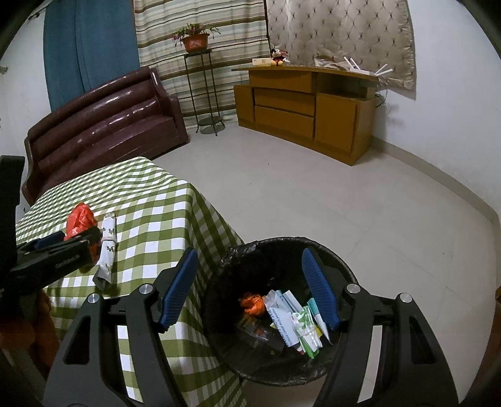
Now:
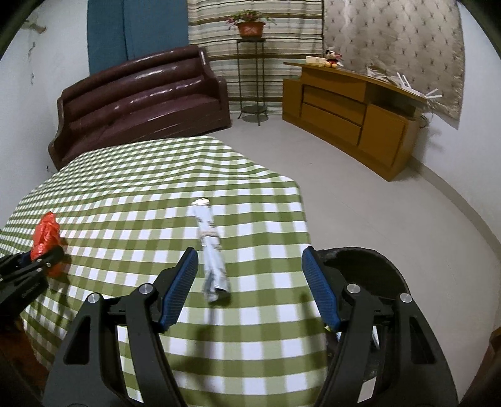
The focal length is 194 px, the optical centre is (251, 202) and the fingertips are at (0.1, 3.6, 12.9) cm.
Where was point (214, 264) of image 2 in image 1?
[102, 260]
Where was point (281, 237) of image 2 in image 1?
[159, 234]
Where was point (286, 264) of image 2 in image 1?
[156, 257]
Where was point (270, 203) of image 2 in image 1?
[159, 207]
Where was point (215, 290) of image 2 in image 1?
[97, 278]
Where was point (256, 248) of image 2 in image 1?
[137, 246]
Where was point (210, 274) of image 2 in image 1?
[98, 268]
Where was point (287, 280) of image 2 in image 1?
[154, 270]
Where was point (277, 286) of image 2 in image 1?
[144, 276]
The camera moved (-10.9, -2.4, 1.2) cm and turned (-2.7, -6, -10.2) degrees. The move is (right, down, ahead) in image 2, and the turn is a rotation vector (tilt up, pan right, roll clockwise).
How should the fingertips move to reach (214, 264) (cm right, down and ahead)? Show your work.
Same point in image 1: (102, 260)
Lens distortion: too large to triangulate
Estimated depth ≈ 14.8 cm
Right of the camera ≈ -3.0 cm
Down from the camera ≈ 5.0 cm
From the fingertips = (right, down, depth) - fingertips = (-3.0, 5.0, 14.8) - (0.1, 3.6, 12.9) = (-3.1, 1.4, 1.9) cm
Between the fingers? maybe
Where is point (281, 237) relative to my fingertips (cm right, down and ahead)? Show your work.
Same point in image 1: (159, 234)
Lens distortion: too large to triangulate
Estimated depth ≈ 17.9 cm
Right of the camera ≈ 2.9 cm
Down from the camera ≈ 3.4 cm
From the fingertips = (right, down, depth) - fingertips = (2.9, 3.4, 17.9) - (0.1, 3.6, 12.9) = (2.8, -0.2, 5.0) cm
Between the fingers? no
